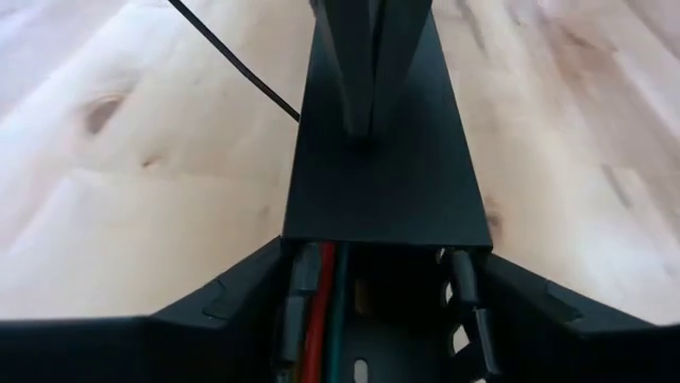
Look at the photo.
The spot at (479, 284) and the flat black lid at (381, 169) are 3.9 centimetres apart.
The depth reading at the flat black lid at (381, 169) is 9.8 centimetres.
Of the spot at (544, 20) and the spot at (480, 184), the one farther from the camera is the spot at (544, 20).
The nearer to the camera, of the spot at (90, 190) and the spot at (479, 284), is the spot at (479, 284).
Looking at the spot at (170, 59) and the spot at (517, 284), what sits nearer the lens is the spot at (517, 284).
